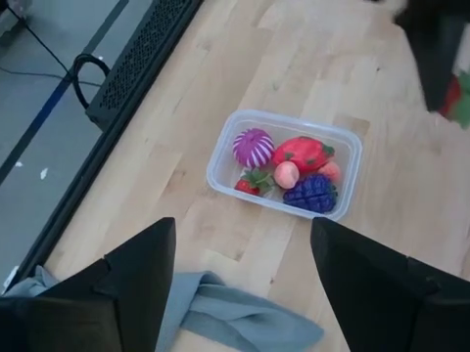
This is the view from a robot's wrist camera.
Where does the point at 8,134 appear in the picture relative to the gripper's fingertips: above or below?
Above

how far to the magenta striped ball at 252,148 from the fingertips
31.3 cm

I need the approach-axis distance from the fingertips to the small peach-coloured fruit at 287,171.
27.3 cm

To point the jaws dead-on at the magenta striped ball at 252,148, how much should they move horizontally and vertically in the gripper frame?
3.4 cm right / 4.8 cm down

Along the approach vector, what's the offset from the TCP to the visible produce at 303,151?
28.5 cm

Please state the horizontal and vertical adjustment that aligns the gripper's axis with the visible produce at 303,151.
9.5 cm right / 4.6 cm down

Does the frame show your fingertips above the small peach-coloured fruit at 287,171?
No

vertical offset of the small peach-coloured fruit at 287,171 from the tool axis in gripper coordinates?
6.9 cm down

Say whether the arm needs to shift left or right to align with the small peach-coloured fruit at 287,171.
Right

